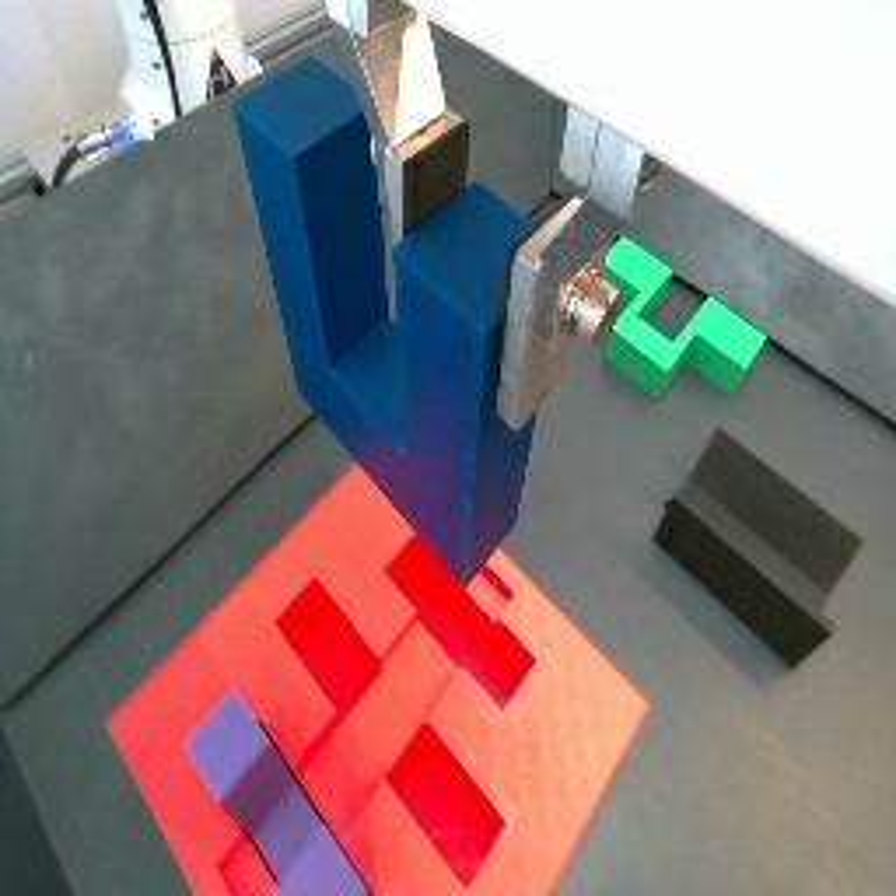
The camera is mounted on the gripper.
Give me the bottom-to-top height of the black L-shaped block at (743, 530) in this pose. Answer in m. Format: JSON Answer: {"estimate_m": 0.049}
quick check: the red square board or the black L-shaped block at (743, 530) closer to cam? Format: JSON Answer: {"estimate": "red square board"}
